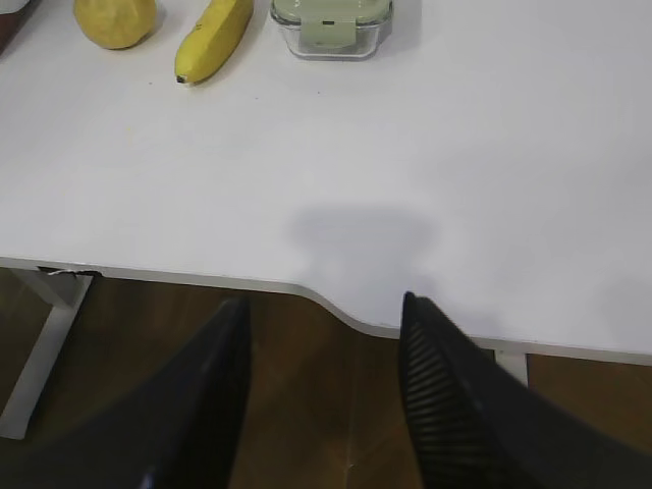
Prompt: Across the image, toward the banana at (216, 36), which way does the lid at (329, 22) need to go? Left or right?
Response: Left

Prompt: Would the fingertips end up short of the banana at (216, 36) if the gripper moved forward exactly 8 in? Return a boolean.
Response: True

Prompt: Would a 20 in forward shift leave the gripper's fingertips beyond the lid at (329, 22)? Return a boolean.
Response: True

